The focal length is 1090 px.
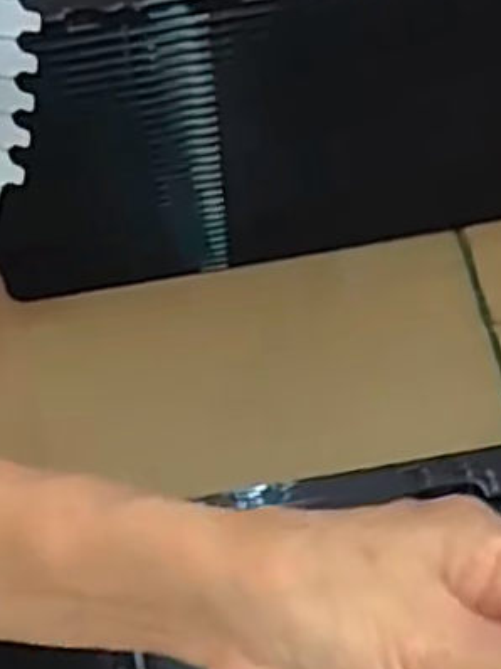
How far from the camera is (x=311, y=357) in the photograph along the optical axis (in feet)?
2.312

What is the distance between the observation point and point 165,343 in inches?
27.00

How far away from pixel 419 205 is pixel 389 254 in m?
0.039

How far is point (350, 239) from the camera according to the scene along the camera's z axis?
0.660 metres

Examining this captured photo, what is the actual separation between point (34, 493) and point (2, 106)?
8.20 inches

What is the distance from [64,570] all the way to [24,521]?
0.76 inches

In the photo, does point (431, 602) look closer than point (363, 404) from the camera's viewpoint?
Yes

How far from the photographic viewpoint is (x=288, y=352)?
0.701 metres

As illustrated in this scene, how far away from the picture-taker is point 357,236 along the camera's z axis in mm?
658

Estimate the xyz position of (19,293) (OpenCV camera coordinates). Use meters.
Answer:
(-0.138, -0.025, 0.645)

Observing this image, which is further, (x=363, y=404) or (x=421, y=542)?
(x=363, y=404)

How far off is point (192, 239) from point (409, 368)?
17.2cm

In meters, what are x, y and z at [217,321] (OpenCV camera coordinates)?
(-0.021, -0.008, 0.681)

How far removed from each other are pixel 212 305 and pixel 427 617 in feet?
1.238

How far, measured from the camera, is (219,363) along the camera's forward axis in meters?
0.698

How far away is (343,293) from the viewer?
683mm

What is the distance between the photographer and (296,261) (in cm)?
66.5

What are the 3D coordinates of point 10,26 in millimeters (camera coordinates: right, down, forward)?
(-102, -131, 452)

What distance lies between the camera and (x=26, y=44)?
45.9 centimetres

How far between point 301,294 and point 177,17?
241 mm

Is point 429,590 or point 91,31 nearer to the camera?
point 429,590

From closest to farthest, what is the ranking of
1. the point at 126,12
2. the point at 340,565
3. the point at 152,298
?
the point at 340,565 → the point at 126,12 → the point at 152,298

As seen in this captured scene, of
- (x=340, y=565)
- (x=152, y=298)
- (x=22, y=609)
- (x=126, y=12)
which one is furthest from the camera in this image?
(x=152, y=298)
